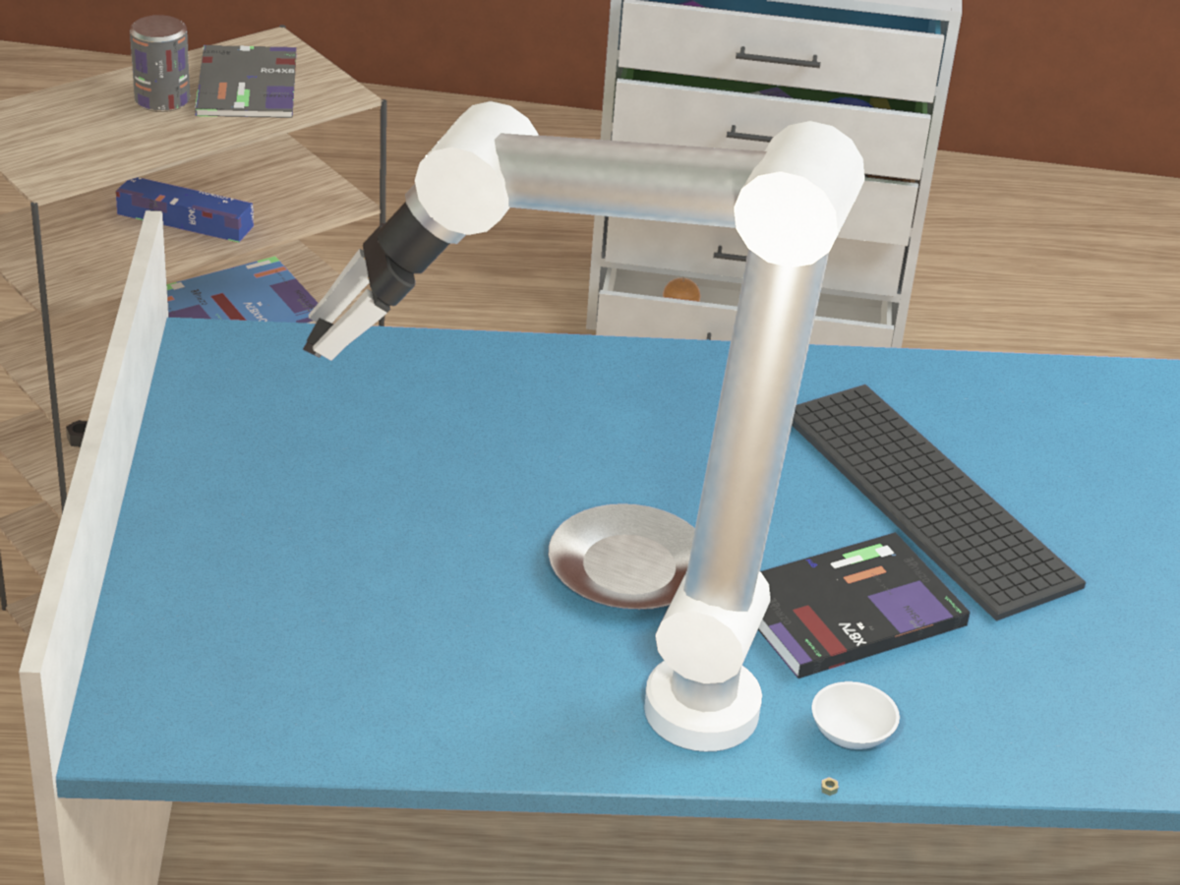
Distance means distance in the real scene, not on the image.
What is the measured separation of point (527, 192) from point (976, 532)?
807 mm

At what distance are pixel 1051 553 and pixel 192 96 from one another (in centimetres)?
130.3

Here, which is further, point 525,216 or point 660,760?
point 525,216

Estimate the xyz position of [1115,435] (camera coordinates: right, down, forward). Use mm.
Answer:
(667, -9, 2778)

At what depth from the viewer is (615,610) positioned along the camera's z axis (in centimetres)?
244.6

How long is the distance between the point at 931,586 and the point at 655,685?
0.378 meters

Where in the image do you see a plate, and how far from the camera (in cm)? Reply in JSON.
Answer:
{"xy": [622, 555], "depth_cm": 251.7}

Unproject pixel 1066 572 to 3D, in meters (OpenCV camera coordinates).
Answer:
(0.549, 0.150, 2.523)

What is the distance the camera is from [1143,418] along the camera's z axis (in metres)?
2.812

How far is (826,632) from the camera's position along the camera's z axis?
2406 mm

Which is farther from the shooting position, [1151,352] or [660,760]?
[1151,352]

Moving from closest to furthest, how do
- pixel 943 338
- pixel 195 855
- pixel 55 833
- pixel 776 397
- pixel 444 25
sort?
pixel 776 397 < pixel 55 833 < pixel 195 855 < pixel 943 338 < pixel 444 25

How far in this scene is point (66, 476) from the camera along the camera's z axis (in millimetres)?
3119

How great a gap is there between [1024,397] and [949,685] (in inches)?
22.84

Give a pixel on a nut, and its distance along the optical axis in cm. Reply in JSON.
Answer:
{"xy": [831, 784], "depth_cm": 224.5}

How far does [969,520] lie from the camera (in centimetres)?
259.0

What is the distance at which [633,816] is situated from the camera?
10.288ft

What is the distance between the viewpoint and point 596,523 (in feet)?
8.360

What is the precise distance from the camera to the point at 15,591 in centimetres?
343.7
